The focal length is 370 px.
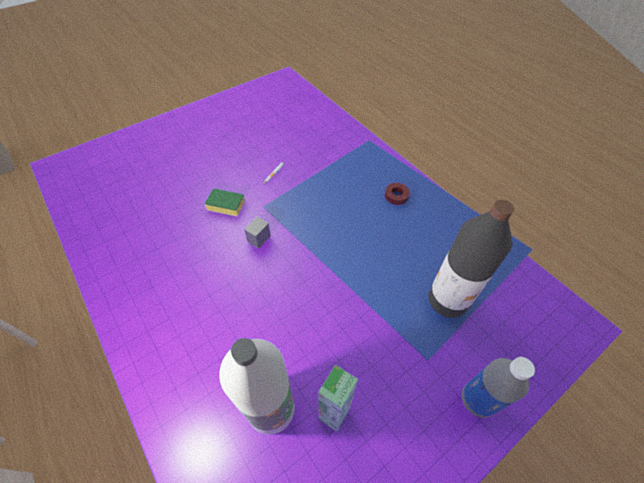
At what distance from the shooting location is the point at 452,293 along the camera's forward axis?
2.390ft

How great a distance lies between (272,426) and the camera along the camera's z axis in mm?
618

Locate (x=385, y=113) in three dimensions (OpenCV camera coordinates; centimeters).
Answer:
(44.1, -87.9, 257.3)

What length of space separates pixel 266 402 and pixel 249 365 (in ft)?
0.27

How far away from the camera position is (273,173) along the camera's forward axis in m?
1.05

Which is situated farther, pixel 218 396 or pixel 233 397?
pixel 218 396

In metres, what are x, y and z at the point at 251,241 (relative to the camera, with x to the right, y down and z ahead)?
(-0.170, -0.001, 0.901)

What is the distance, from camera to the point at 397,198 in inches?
38.56

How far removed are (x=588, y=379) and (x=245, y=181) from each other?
1.57 metres

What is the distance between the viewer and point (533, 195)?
2.13 meters

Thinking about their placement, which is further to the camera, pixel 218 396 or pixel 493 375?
pixel 218 396

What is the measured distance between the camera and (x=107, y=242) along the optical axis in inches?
36.17

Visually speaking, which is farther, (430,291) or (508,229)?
(430,291)

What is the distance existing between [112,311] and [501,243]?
2.587 ft

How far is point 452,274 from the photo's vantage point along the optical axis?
2.282 ft

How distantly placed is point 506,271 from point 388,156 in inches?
18.11

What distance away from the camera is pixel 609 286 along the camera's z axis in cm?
178.6
